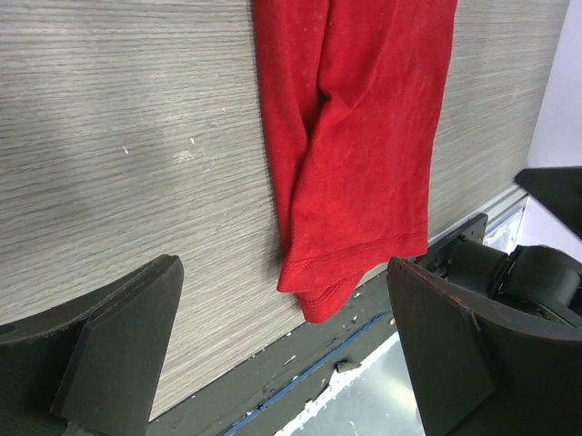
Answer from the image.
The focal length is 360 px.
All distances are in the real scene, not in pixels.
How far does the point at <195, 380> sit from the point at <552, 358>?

23.4 cm

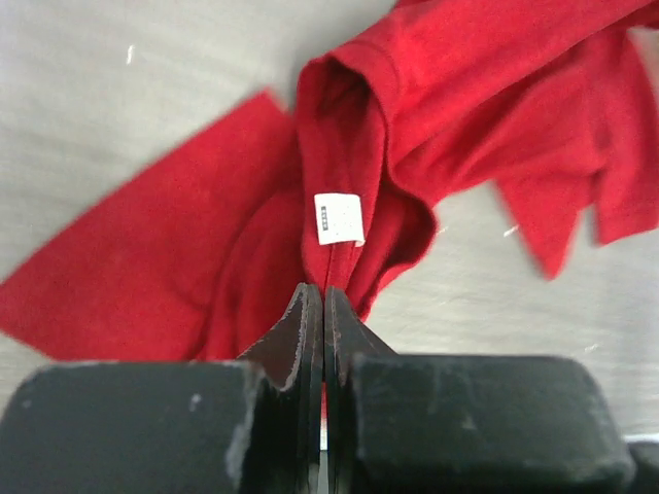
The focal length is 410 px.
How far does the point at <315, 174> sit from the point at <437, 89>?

11.2 cm

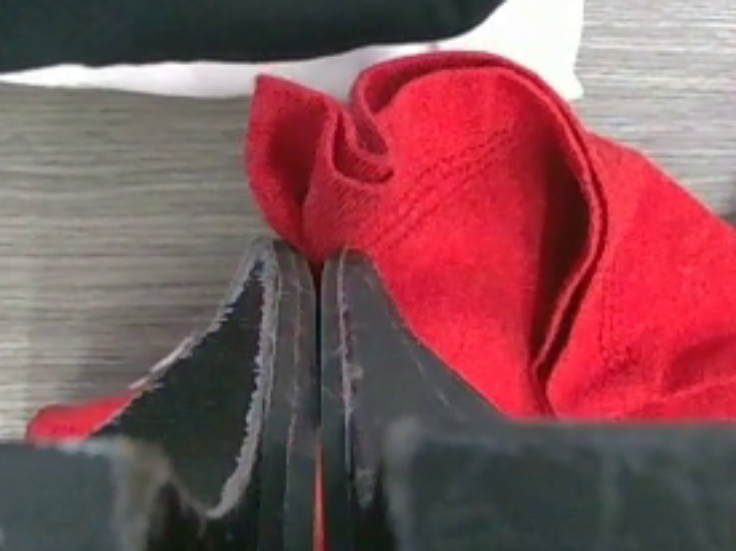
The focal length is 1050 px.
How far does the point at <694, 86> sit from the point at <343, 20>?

13.5 cm

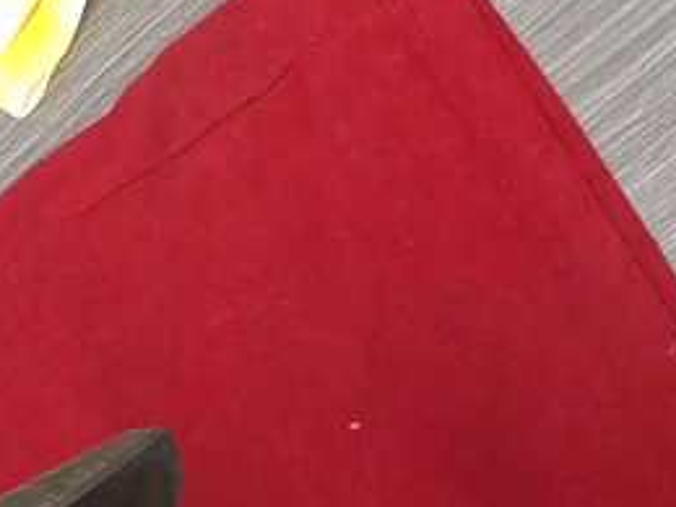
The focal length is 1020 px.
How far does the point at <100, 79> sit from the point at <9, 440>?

13.0 cm

